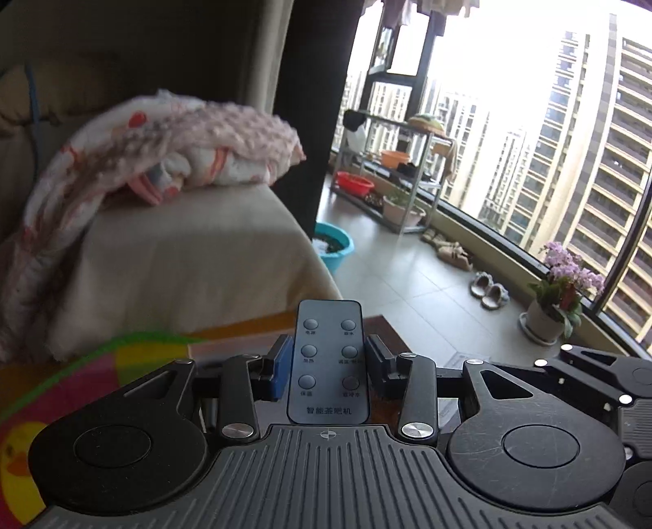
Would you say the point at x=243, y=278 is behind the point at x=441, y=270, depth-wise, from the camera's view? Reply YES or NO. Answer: NO.
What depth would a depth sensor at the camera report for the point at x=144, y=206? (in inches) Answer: It's roughly 11.2 inches from the lens.
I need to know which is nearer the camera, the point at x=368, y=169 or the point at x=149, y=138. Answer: The point at x=149, y=138 is nearer.
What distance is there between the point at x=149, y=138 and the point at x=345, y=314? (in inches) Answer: About 10.3 inches.
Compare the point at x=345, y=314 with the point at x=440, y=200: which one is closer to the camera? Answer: The point at x=345, y=314, it seems.
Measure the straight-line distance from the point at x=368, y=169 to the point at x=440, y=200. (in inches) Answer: Roughly 32.6 inches.
